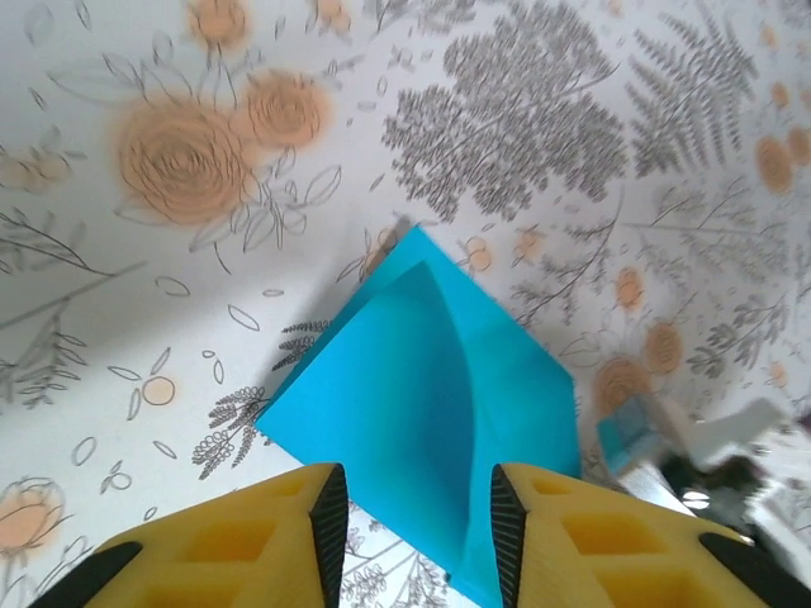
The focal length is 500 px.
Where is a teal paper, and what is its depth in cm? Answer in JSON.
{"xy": [423, 389], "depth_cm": 18.5}
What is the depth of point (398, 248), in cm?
19.5
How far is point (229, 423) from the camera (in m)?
0.165
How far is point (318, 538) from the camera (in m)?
0.073
